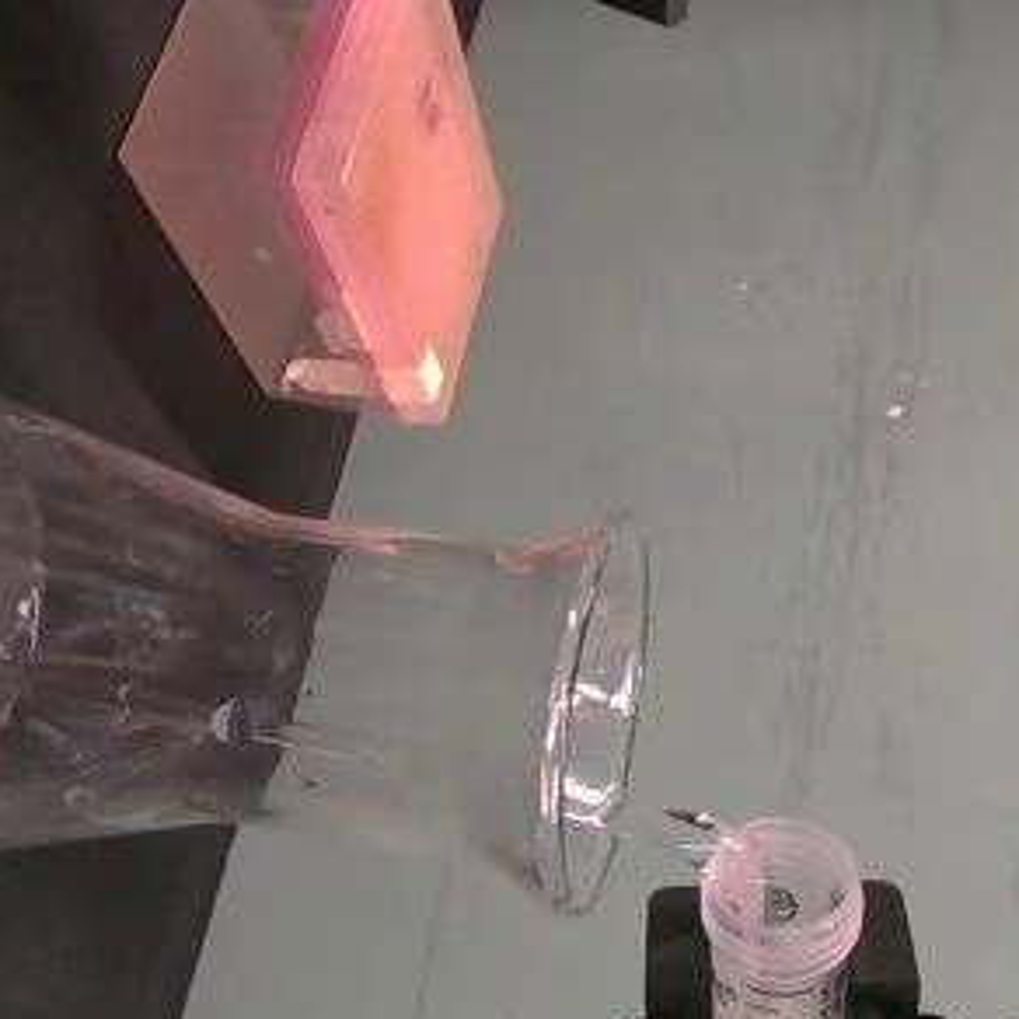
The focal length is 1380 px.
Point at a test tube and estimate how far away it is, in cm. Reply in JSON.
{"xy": [783, 905], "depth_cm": 14.7}
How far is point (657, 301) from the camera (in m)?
0.879
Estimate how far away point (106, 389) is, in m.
0.324
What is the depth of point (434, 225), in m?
0.370
